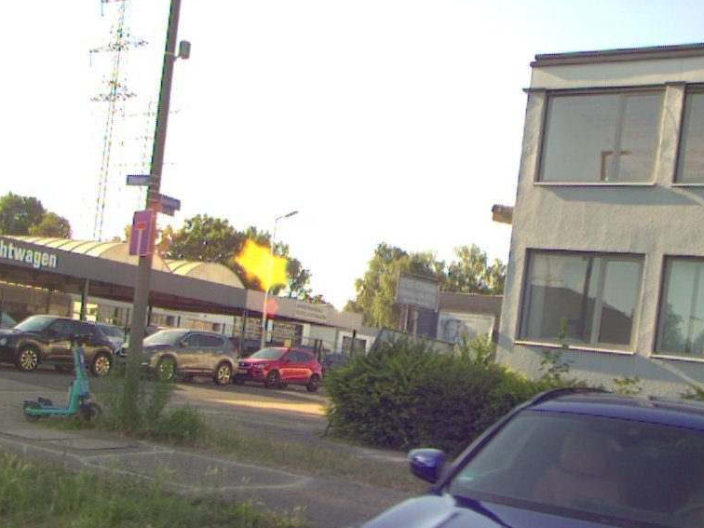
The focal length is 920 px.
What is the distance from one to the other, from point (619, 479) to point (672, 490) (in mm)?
447

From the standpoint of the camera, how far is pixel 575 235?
720 inches

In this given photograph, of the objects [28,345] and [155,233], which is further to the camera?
[28,345]

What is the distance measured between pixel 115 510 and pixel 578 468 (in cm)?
359

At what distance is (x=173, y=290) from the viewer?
41.9m

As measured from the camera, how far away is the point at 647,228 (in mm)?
17485

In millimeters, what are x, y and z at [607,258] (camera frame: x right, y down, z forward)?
(5042, -80, 18022)

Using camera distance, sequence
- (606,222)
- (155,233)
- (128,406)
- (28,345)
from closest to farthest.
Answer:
(128,406), (155,233), (606,222), (28,345)

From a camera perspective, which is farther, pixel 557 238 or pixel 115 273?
pixel 115 273

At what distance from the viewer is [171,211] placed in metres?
13.2

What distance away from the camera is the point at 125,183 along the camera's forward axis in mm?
13073

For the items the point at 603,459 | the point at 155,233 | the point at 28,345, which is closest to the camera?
the point at 603,459

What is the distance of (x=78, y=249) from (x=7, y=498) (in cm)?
3504

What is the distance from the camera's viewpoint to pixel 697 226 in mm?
16988

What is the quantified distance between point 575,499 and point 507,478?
41cm

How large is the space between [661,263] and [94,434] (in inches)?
425

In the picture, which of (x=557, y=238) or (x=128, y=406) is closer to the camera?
(x=128, y=406)

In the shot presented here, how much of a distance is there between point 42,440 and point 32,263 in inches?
1029

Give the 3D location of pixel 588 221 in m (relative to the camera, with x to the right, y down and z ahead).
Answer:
(4.68, -0.79, 18.16)

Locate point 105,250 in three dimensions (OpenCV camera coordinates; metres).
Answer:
(-10.36, -0.44, 39.79)

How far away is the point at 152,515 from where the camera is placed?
6850 millimetres

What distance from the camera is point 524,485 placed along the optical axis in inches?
174

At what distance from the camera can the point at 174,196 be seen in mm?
13097
